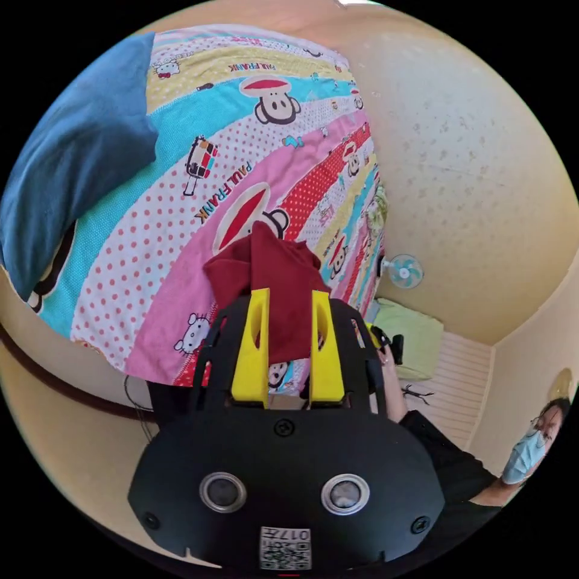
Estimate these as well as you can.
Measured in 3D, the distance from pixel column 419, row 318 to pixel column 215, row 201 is 289.2 cm.
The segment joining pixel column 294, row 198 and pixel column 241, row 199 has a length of 17.0 cm.
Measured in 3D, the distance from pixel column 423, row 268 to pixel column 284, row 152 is 194.1 cm.
